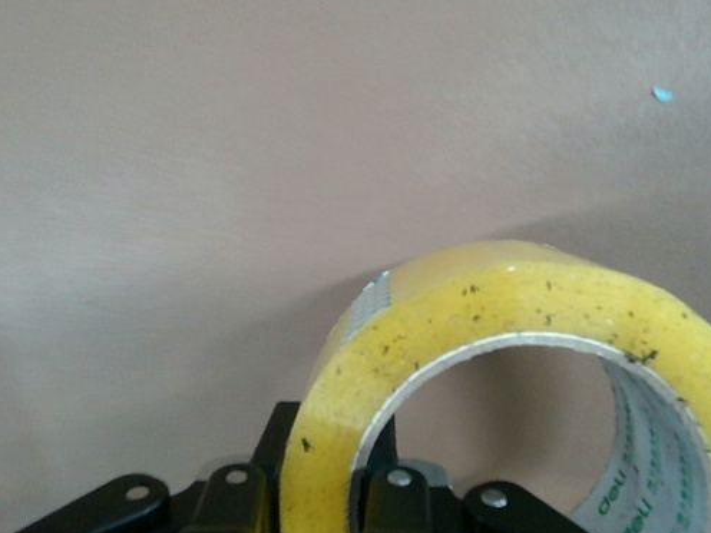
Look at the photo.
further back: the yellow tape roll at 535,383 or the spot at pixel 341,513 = The yellow tape roll at 535,383.
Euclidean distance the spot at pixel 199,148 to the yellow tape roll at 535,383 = 6.5 inches.
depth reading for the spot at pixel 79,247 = 9.2 inches.
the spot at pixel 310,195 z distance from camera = 8.8 inches.
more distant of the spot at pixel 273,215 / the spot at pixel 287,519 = The spot at pixel 273,215.
